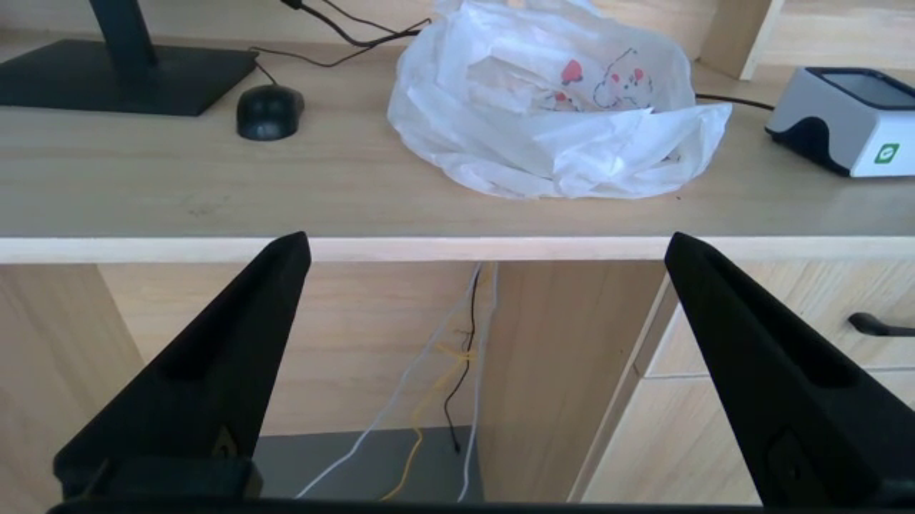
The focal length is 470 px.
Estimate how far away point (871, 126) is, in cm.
38.3
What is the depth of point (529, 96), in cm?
50.8
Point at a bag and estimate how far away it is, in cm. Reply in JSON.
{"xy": [586, 72], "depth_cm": 50.3}
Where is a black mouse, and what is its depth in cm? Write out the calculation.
Position in the image: (272, 104)
Edge pixels: (238, 112), (300, 112)
Size in the image = 300 - 238 = 62 px
Actual size ≈ 5.2 cm
Distance from the camera = focal length · actual size / size in the image = 470 · 5.2 / 62 = 39.4 cm
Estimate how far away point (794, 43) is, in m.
0.75
